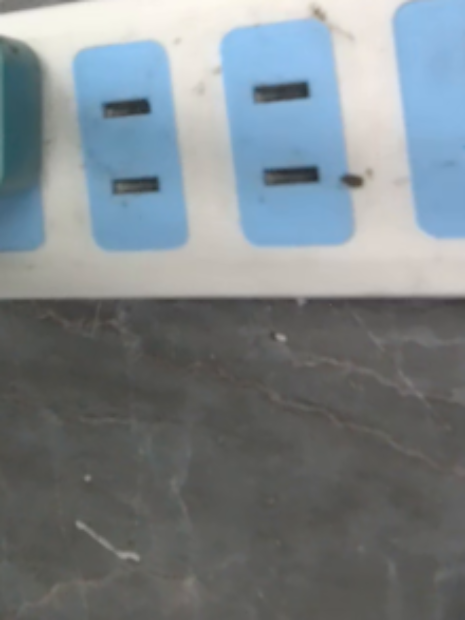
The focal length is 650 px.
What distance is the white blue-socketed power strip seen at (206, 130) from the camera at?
The camera depth at the white blue-socketed power strip seen at (206, 130) is 98 mm.
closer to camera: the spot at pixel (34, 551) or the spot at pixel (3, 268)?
The spot at pixel (34, 551) and the spot at pixel (3, 268) differ in depth, and the closer of them is the spot at pixel (3, 268).
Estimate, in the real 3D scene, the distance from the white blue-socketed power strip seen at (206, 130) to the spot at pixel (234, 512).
The white blue-socketed power strip seen at (206, 130) and the spot at pixel (234, 512) sit about 88 mm from each other.
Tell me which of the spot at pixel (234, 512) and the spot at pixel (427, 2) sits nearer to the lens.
Out of the spot at pixel (234, 512) and the spot at pixel (427, 2), closest to the camera is the spot at pixel (427, 2).
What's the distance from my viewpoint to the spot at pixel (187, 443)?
The depth of the spot at pixel (187, 443) is 152 mm.
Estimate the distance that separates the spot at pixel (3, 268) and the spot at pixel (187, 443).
A string stretched from the spot at pixel (3, 268) to the spot at pixel (187, 443) would measure 58 mm.
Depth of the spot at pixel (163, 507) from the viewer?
The distance between the lens and the spot at pixel (163, 507) is 159 mm.
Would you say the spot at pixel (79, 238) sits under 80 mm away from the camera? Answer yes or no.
No
